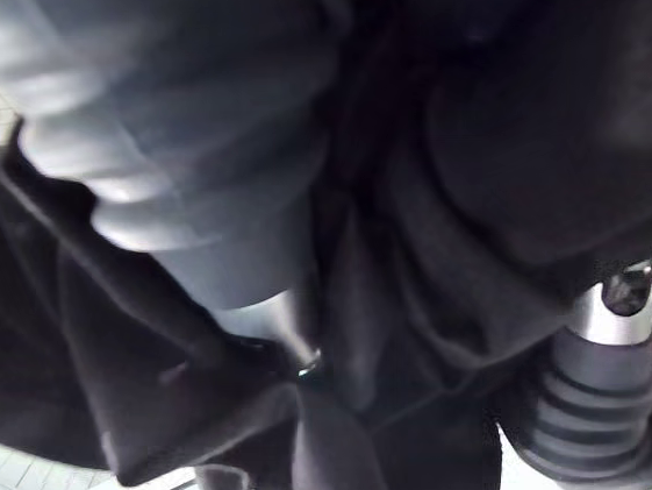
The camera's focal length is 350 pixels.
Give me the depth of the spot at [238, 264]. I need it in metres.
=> 0.055m from the camera.
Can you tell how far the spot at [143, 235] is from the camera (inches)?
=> Around 1.9in.
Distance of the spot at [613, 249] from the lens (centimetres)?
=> That's 6.1cm.
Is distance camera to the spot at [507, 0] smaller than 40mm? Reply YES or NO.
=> NO.
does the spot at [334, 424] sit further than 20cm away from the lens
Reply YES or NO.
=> NO.
